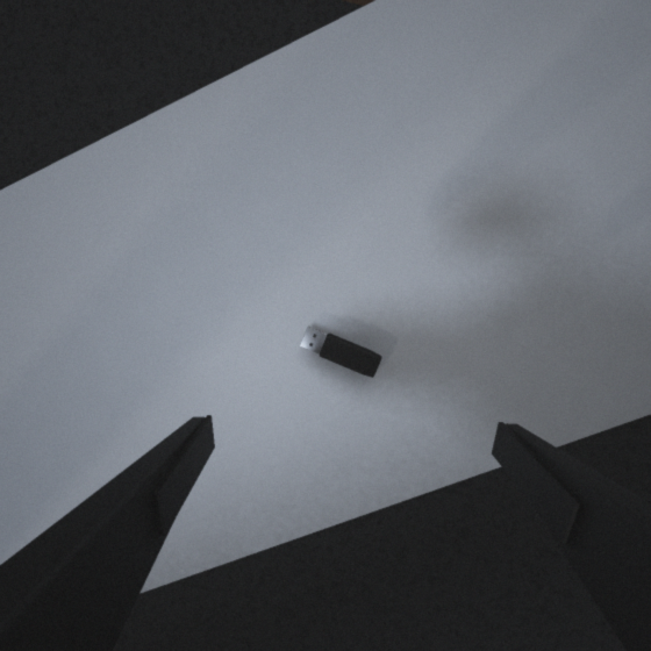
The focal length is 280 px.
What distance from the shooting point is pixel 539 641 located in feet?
0.515

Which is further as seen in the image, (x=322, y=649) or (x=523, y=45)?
(x=322, y=649)

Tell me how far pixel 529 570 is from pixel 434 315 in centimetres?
15.4

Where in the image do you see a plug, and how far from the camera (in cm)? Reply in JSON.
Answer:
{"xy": [342, 351], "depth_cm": 14.9}

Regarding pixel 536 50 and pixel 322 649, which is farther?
pixel 322 649

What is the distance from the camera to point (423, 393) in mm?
155

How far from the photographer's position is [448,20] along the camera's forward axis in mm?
148

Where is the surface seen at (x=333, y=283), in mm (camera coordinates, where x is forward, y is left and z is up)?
(157, -4, 24)

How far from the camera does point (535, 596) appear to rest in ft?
0.513

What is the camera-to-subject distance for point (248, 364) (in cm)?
16.2

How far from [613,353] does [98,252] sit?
29.8 cm

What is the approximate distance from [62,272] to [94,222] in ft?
0.122

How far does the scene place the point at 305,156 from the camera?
156mm

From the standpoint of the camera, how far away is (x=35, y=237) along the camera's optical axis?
0.556ft

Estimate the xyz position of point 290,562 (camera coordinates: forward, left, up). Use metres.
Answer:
(0.166, 0.021, -0.143)

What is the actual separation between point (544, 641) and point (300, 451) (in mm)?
175

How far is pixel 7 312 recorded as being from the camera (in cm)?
17.2
